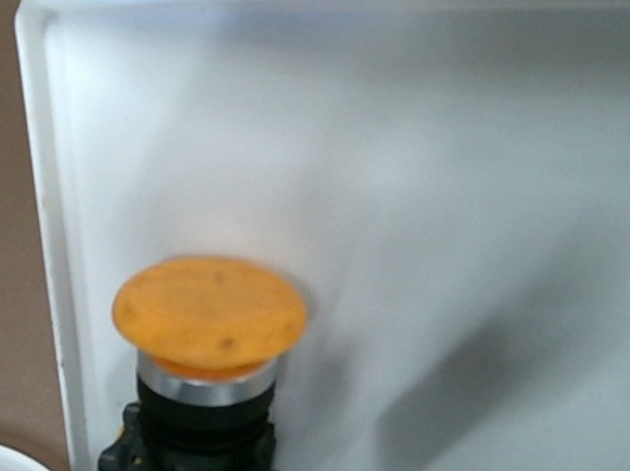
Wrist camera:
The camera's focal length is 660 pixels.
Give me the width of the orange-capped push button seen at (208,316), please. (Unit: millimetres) 27 millimetres
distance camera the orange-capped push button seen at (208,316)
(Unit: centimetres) 13.1 centimetres
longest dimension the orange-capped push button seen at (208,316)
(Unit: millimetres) 40 millimetres
